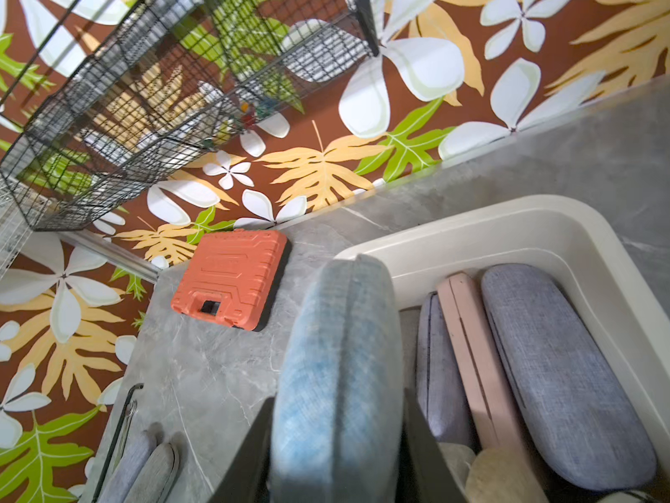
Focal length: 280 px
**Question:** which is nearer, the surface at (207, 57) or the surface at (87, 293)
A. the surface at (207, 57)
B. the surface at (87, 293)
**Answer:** A

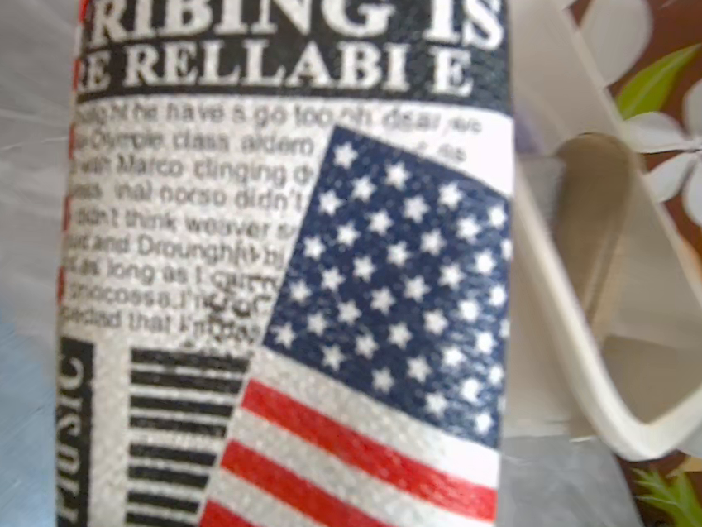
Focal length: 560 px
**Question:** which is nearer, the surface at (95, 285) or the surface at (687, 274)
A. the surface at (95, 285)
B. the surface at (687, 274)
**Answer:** A

